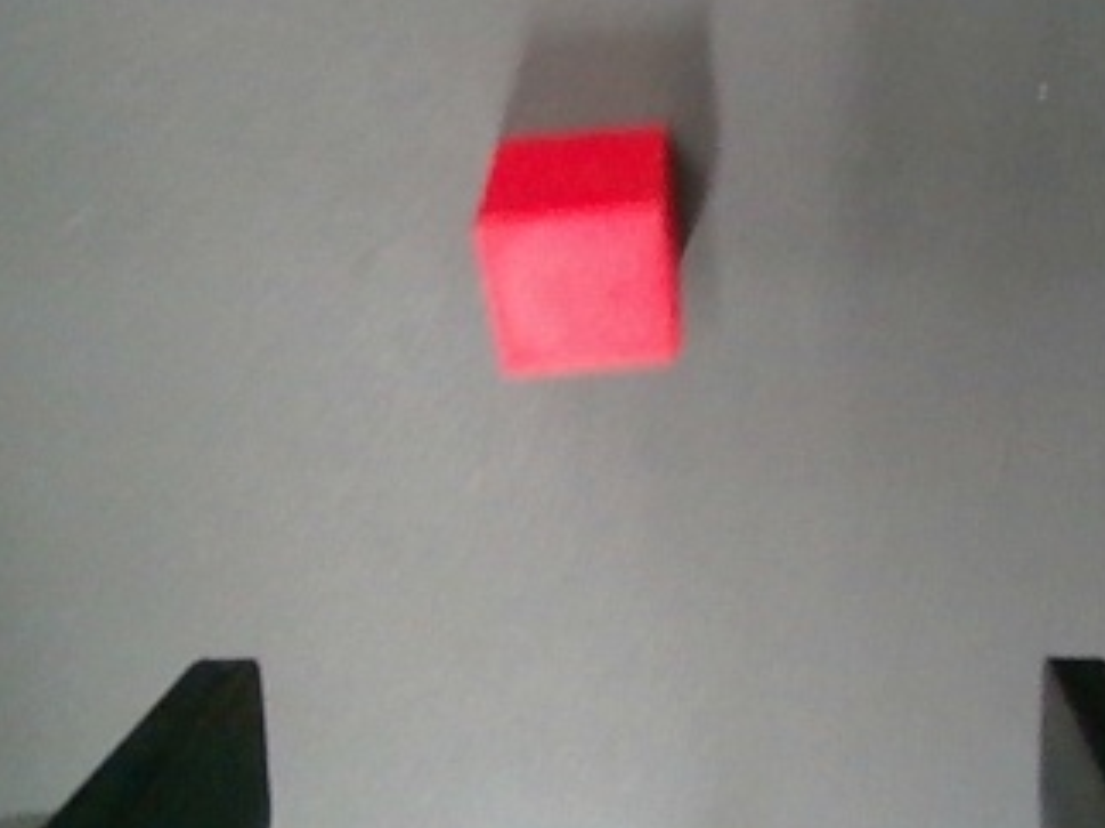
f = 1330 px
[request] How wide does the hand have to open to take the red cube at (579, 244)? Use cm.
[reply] 3.6 centimeters
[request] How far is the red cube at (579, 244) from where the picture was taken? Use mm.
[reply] 246 millimeters
